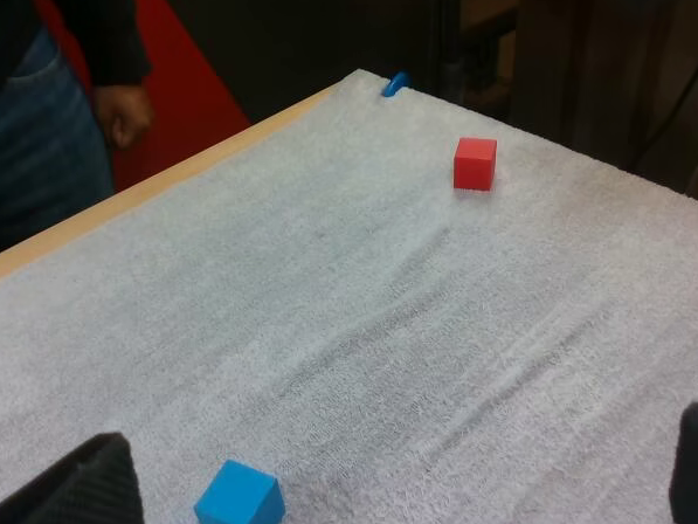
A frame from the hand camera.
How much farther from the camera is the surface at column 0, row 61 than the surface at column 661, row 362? 21.0 cm
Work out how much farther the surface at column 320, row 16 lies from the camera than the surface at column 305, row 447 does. 67.6 cm
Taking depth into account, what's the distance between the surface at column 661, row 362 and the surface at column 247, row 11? 79.3 cm
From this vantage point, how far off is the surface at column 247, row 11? 104.8 cm
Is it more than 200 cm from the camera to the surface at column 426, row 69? No
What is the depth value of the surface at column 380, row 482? 44.7 cm
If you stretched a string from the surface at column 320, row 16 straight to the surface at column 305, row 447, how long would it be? 85.0 cm
